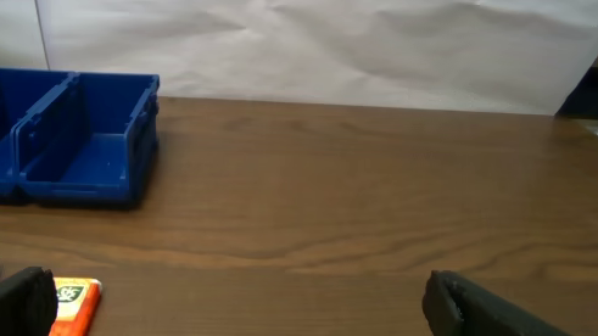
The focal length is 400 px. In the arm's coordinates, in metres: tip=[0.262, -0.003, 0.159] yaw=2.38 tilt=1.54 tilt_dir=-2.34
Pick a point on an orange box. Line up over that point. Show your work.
Orange box: at (79, 291)
Spot straight below the gripper: below the image
Offset right in the image ≈ -0.109 m
Offset up in the image ≈ 0.116 m
Image right, in the arm's axes = (cos(yaw), sin(yaw)) = (cos(2.38), sin(2.38)) = (-0.724, 0.690)
Image up, in the arm's axes = (-sin(yaw), cos(yaw)) = (-0.690, -0.724)
Move = offset right × image right + offset up × image up = -0.109 × (-0.724, 0.690) + 0.116 × (-0.690, -0.724) = (-0.001, -0.159) m
Target = tip + move = (0.262, -0.003) + (-0.001, -0.159) = (0.261, -0.162) m
Length of the move = √((-0.001)² + (-0.159)²) = 0.159 m
Already lined up (within 0.02 m)? 0.159 ≥ 0.02, so no
